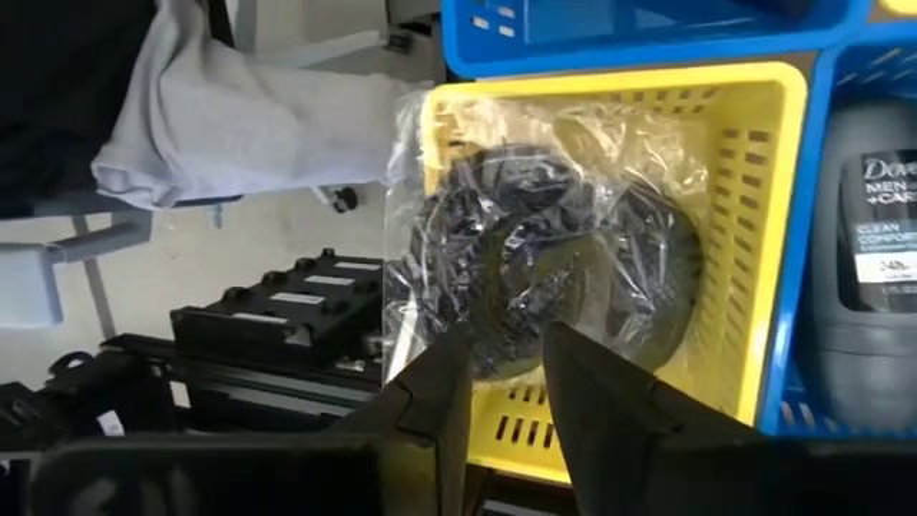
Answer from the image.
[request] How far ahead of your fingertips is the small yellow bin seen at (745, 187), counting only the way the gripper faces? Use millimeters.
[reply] 53
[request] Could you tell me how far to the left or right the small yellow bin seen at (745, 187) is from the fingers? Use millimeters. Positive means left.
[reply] -82
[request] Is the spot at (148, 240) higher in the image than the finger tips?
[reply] yes
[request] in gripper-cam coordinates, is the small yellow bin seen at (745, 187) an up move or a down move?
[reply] up
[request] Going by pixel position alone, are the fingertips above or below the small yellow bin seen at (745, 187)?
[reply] below
